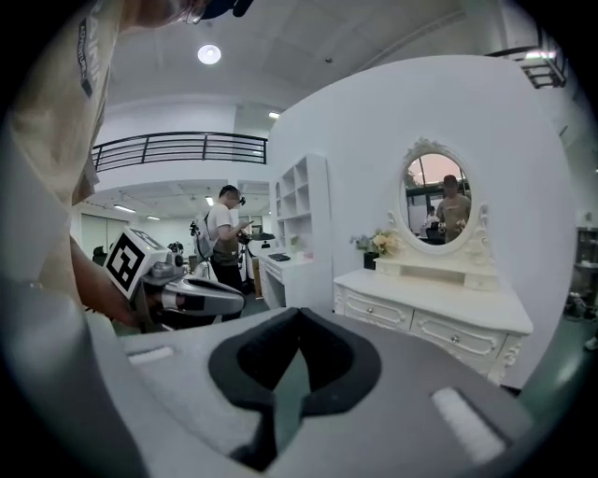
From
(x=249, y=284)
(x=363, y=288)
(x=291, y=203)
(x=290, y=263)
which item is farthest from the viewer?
(x=249, y=284)

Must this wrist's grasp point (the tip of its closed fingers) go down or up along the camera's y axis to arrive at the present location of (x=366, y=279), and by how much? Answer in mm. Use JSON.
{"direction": "down", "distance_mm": 213}

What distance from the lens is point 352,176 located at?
4.008 ft

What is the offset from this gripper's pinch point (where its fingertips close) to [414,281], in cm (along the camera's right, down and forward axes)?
(68.2, 20.4, 56.8)

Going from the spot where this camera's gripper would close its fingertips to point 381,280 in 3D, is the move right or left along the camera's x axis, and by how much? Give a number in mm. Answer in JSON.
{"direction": "right", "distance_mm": 514}

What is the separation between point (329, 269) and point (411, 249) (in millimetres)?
910

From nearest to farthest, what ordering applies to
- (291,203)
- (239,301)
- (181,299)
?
(181,299), (239,301), (291,203)

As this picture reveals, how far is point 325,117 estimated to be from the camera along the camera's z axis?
1.412 metres

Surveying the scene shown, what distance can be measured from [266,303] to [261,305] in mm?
92

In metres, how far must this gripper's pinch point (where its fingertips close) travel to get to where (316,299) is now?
1.546

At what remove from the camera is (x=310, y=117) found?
5.470ft

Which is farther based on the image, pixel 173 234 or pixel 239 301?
pixel 173 234

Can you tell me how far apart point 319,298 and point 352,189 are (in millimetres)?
1198

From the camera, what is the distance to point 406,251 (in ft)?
2.733

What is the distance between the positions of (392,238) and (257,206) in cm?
426.3

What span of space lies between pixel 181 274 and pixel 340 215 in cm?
141.4

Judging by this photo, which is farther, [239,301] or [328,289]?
[328,289]

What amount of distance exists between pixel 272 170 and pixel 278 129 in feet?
3.067

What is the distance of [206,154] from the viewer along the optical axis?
9.185 feet

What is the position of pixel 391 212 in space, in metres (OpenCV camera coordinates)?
(0.660, -0.182, 0.906)

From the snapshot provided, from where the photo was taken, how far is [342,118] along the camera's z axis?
120.1cm

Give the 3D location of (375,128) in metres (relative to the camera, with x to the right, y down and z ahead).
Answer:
(0.633, -0.912, 0.921)

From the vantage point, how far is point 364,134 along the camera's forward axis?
102.1cm

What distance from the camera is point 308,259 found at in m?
1.538

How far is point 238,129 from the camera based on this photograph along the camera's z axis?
132.15 inches

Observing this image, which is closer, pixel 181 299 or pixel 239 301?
pixel 181 299

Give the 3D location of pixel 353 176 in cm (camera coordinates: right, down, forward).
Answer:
(50.8, -56.7, 121.1)
